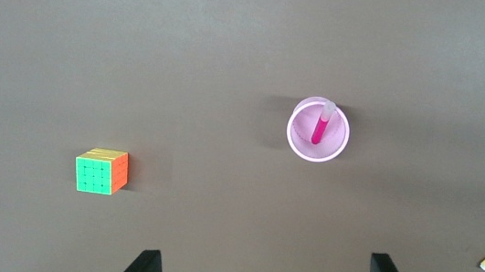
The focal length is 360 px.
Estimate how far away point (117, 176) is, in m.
0.605
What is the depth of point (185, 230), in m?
0.660
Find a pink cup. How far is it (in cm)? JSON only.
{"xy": [302, 120], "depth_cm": 59.4}
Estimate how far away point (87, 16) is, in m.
0.582
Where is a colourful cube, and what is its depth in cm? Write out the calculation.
Pixel: (101, 168)
Opposite edges: (100, 193), (102, 148)
Apparent span = √((102 - 100)² + (193 - 148)²) = 45 px
Physical span ≈ 7.9 cm
Depth = focal length × physical span / apparent span = 360 × 7.9 / 45 = 63.2 cm
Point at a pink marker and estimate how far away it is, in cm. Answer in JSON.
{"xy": [329, 107], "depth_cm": 50.7}
